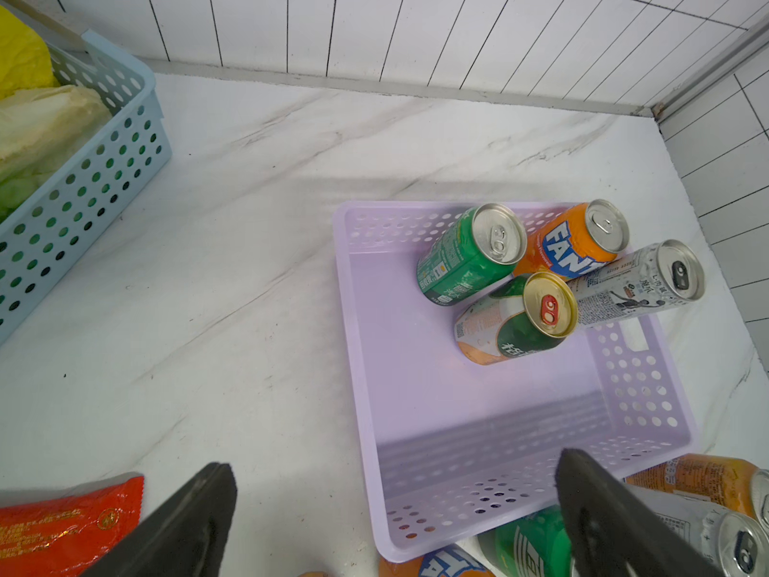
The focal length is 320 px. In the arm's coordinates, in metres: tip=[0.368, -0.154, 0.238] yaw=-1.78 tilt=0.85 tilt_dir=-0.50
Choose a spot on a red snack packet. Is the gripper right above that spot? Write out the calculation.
Red snack packet: pixel (48, 537)
Going straight down, the gripper lands at: (303, 429)
Error right in the picture ≈ -0.165 m
Error up in the picture ≈ -0.057 m
Picture right, in the arm's axes = (cos(yaw), sin(yaw)) = (cos(-1.78), sin(-1.78)) = (-0.208, -0.978)
Picture up, in the arm's axes = (-sin(yaw), cos(yaw)) = (0.978, -0.208)
Move = error right × picture right + error up × picture up = -0.165 × (-0.208, -0.978) + (-0.057) × (0.978, -0.208) = (-0.021, 0.173) m
Target = tip + move = (0.368, -0.154) + (-0.021, 0.173) = (0.347, 0.019) m
Length of the move = √((-0.021)² + 0.173²) = 0.174 m
Lined up (within 0.02 m)? 0.174 ≥ 0.02, so no
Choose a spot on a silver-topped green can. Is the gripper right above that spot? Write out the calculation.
Silver-topped green can: pixel (477, 251)
Going straight down, the gripper lands at: (303, 429)
Error right in the picture ≈ 0.119 m
Error up in the picture ≈ 0.128 m
Picture right, in the arm's axes = (cos(yaw), sin(yaw)) = (cos(-1.78), sin(-1.78)) = (-0.208, -0.978)
Picture up, in the arm's axes = (-sin(yaw), cos(yaw)) = (0.978, -0.208)
Move = error right × picture right + error up × picture up = 0.119 × (-0.208, -0.978) + 0.128 × (0.978, -0.208) = (0.100, -0.143) m
Target = tip + move = (0.368, -0.154) + (0.100, -0.143) = (0.468, -0.297) m
Length of the move = √(0.100² + (-0.143)²) = 0.174 m
Lined up (within 0.02 m)? 0.174 ≥ 0.02, so no
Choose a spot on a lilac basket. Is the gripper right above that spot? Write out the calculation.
Lilac basket: pixel (465, 429)
Going straight down, the gripper lands at: (303, 429)
Error right in the picture ≈ 0.164 m
Error up in the picture ≈ -0.003 m
Picture right, in the arm's axes = (cos(yaw), sin(yaw)) = (cos(-1.78), sin(-1.78)) = (-0.208, -0.978)
Picture up, in the arm's axes = (-sin(yaw), cos(yaw)) = (0.978, -0.208)
Move = error right × picture right + error up × picture up = 0.164 × (-0.208, -0.978) + (-0.003) × (0.978, -0.208) = (-0.037, -0.160) m
Target = tip + move = (0.368, -0.154) + (-0.037, -0.160) = (0.331, -0.314) m
Length of the move = √((-0.037)² + (-0.160)²) = 0.164 m
Lined up (within 0.02 m)? 0.164 ≥ 0.02, so no
